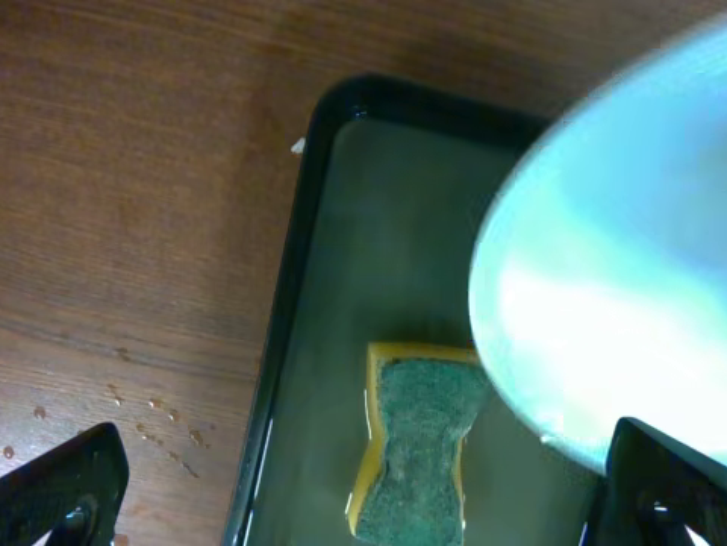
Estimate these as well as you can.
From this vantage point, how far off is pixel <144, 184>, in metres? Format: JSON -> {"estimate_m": 0.245}
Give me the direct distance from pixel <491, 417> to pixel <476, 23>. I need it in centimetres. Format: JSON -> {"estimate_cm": 20.0}
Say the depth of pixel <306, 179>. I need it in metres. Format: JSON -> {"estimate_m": 0.220}
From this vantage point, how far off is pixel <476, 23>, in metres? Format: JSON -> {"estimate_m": 0.244}
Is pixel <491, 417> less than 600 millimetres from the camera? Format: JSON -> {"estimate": true}
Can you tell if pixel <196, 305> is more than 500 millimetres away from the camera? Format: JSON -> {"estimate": false}
